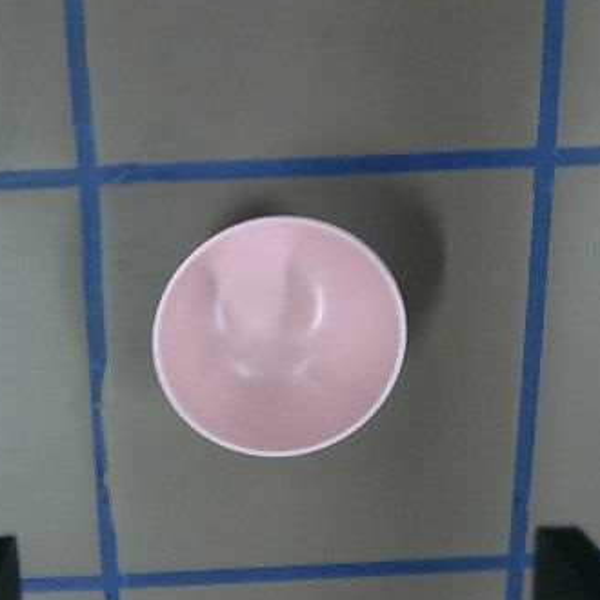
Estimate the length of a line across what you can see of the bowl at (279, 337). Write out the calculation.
Physical size ≈ 12.1 cm
Opposite edges: (153, 337), (406, 337)
Size in pixels = 406 - 153 = 253 px
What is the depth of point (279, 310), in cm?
45.0
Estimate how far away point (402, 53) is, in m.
0.418
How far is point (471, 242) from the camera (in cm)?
44.4
